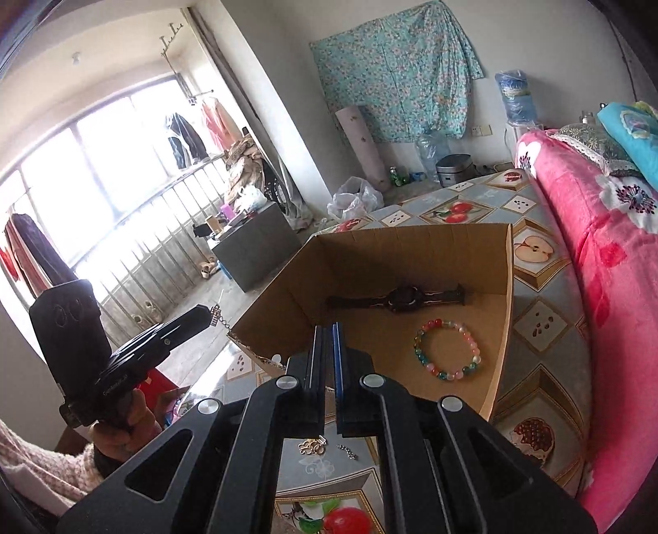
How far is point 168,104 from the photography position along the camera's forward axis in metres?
1.90

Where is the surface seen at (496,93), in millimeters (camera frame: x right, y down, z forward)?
(1240, -1322, 1198)

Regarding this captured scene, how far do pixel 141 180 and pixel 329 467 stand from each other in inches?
106.70

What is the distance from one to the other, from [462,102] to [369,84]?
2.459 feet

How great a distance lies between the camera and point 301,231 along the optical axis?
6.915ft

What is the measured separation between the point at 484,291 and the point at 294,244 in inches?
63.65

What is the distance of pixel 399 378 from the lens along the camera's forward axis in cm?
26.3

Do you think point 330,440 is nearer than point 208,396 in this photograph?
Yes

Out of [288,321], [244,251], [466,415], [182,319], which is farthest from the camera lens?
[244,251]

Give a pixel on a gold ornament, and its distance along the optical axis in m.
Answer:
(313,446), 0.239 m

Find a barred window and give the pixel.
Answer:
(103, 230)

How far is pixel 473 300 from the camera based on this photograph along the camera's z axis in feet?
0.96

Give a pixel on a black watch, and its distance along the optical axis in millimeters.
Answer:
(401,299), 341 millimeters

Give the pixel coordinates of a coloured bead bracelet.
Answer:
(447, 350)

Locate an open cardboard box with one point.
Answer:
[504,296]

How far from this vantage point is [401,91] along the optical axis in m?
1.54

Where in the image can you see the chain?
(220,319)

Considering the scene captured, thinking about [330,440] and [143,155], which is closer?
[330,440]

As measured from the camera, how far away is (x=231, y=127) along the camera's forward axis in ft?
6.91

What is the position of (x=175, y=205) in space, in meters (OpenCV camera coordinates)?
(-1.561, -0.685, 2.186)

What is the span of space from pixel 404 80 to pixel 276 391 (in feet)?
7.03

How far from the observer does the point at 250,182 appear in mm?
1941

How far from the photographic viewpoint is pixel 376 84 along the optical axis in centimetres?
158.2
